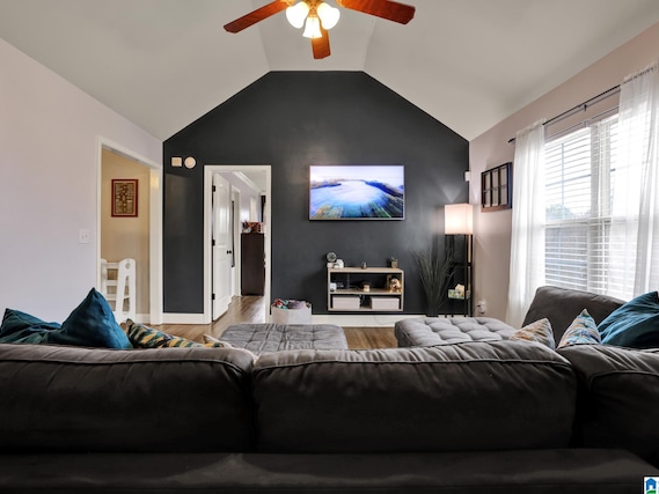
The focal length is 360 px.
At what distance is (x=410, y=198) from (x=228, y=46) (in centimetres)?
273

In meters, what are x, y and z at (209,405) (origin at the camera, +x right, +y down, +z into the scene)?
(-0.26, 0.34, 0.75)

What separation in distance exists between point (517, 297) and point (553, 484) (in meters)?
3.06

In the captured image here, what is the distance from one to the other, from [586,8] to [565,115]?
0.77 m

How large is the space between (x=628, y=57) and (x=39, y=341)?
3.44 m

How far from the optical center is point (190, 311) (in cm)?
463

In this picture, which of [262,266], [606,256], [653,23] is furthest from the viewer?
[262,266]

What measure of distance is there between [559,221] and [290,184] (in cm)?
297

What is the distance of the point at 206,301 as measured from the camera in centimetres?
463

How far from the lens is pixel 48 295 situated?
2617mm

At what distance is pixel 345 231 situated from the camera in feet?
15.4

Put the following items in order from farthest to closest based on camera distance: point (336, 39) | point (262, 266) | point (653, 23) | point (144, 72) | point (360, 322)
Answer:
point (262, 266) → point (360, 322) → point (336, 39) → point (144, 72) → point (653, 23)

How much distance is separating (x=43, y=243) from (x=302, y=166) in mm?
2914

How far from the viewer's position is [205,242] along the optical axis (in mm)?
4599

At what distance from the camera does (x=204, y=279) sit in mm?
4618

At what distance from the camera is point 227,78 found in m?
4.12

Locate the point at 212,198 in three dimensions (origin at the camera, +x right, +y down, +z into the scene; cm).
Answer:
(-153, -64, 464)

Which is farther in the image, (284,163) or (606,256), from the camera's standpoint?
(284,163)

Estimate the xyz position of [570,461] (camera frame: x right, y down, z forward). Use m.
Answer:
(0.48, 0.43, 0.73)

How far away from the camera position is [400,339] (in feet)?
9.26

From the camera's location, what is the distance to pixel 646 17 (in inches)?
86.3

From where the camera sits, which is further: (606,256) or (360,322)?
(360,322)
